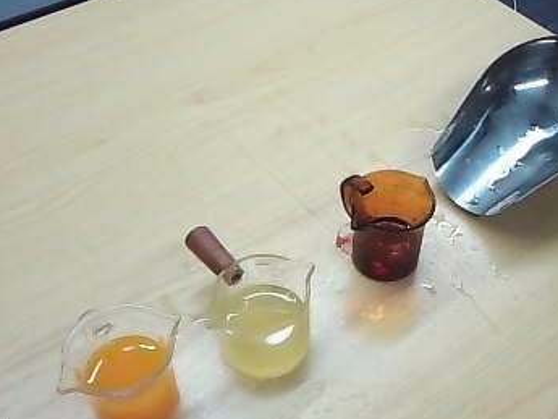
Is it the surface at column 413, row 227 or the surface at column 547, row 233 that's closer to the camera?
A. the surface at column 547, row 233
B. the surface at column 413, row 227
B. the surface at column 413, row 227

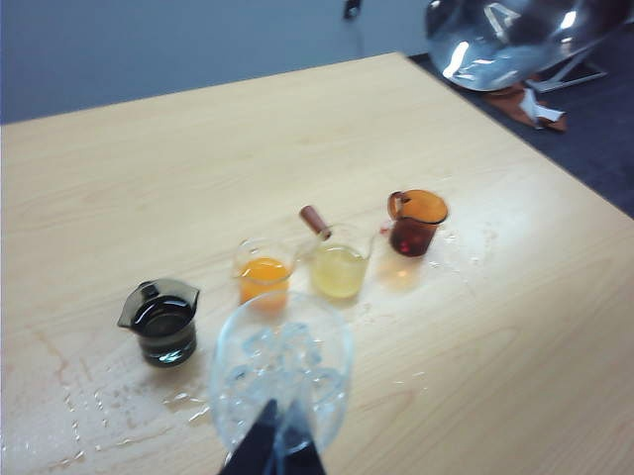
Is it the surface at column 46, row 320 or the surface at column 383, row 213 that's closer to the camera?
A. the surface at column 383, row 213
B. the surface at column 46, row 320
B. the surface at column 46, row 320

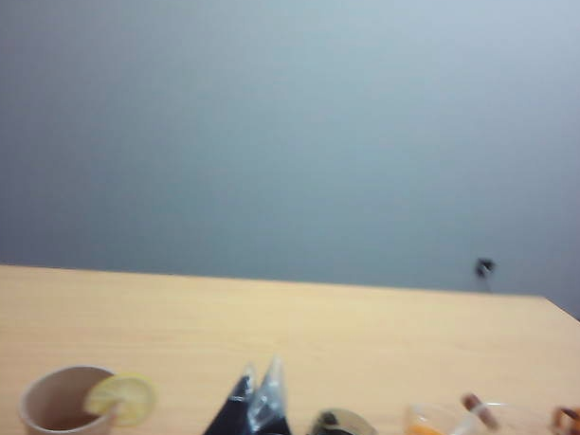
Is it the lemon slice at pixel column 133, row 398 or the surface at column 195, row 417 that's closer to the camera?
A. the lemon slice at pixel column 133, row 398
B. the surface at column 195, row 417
A. the lemon slice at pixel column 133, row 398

